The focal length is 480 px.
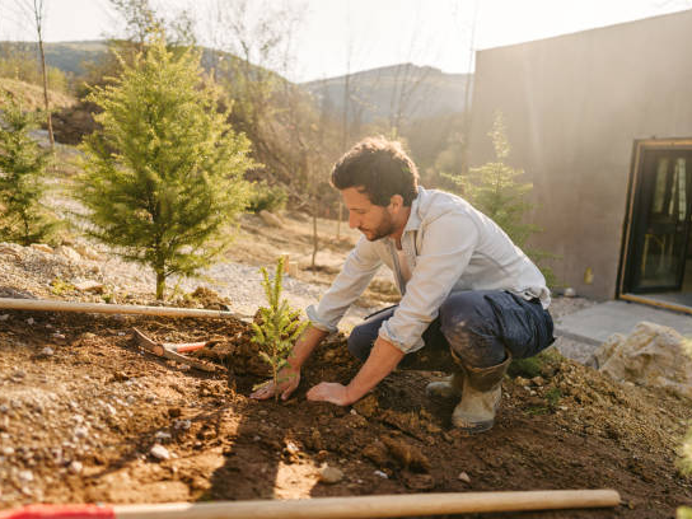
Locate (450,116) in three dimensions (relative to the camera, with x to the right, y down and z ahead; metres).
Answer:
(7.70, -10.49, 34.74)

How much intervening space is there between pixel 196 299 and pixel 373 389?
2.13 m

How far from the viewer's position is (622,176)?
23.3ft

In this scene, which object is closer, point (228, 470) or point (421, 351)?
point (228, 470)

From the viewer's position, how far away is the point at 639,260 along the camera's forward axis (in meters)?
7.27

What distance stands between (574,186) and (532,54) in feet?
7.81

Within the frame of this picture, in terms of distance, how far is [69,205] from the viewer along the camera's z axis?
890cm

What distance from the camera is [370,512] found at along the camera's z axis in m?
1.46

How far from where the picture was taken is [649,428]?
116 inches

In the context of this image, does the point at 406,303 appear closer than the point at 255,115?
Yes

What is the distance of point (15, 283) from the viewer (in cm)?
349

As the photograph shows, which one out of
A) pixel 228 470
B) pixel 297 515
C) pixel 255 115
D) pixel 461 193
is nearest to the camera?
pixel 297 515

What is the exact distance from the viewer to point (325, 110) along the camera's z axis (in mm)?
21889

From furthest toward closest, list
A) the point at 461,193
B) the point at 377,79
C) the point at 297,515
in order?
the point at 377,79 > the point at 461,193 > the point at 297,515

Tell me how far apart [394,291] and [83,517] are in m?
6.88

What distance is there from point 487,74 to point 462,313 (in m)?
7.56

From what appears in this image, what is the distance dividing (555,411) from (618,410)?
57 cm

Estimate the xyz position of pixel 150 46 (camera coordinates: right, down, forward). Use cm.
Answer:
(-161, -176, 394)

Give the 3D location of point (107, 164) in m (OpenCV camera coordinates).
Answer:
(-1.87, -0.74, 3.75)

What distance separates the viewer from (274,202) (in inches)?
560

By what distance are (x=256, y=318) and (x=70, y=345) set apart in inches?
42.3

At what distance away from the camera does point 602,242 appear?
7.40 m

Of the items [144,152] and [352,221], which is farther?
[144,152]
